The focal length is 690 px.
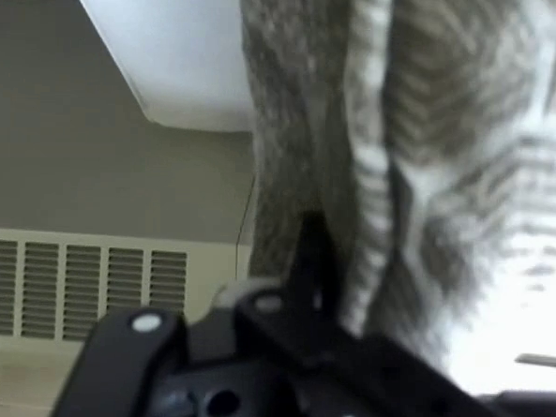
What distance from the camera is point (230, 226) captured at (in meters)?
0.829

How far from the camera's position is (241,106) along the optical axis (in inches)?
31.95

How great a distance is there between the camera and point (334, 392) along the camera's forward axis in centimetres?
9.1

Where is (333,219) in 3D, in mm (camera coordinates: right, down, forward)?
(11, 2, 138)

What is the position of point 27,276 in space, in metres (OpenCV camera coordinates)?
(-0.299, 0.082, 0.891)

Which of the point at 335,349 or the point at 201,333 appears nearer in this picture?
the point at 335,349

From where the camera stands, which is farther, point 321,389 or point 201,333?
point 201,333

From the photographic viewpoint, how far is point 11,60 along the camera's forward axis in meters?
1.083

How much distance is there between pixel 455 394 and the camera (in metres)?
0.086

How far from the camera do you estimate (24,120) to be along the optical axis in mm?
999

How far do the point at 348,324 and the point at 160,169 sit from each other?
77.8 centimetres

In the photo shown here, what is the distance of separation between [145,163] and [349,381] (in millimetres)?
841

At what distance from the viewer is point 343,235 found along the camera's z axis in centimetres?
13.4

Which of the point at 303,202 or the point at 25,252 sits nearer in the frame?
the point at 303,202

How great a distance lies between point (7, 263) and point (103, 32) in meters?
0.331

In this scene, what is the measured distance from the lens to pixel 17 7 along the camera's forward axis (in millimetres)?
1165

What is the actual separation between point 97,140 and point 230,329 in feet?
2.848

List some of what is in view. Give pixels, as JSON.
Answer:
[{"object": "pillow", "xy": [519, 29]}]
